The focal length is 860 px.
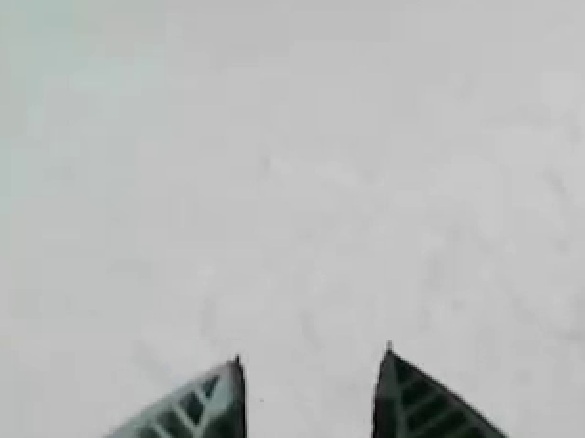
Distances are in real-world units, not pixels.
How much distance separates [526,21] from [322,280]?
0.446 feet

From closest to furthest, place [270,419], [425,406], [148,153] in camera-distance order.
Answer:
[425,406]
[270,419]
[148,153]

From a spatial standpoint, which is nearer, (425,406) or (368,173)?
(425,406)

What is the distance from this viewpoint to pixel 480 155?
0.944ft

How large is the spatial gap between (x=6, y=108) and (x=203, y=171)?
0.377 feet

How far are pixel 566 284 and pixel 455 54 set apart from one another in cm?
11.4

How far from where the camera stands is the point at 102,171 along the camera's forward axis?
334 millimetres

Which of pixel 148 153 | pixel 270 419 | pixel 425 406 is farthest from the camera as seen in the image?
pixel 148 153

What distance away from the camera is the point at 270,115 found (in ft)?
1.08

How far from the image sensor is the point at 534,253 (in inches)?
10.11

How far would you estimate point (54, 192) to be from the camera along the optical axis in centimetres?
33.3

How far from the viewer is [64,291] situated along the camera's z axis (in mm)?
297

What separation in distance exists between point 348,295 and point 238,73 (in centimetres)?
12.7

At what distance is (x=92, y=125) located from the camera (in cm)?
35.5

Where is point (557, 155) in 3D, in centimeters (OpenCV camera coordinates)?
(8.6, -2.0, 27.9)

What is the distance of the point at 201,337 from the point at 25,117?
0.512 ft

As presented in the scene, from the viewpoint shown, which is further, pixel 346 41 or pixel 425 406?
pixel 346 41

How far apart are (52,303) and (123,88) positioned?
0.364 feet

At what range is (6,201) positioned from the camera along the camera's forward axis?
0.34m

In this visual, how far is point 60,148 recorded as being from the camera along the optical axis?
35.0cm

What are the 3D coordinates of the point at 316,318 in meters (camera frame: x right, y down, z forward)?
(0.007, 0.030, 0.262)

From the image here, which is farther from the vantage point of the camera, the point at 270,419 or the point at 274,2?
the point at 274,2

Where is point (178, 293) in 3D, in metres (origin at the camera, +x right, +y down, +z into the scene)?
(-0.037, 0.024, 0.283)
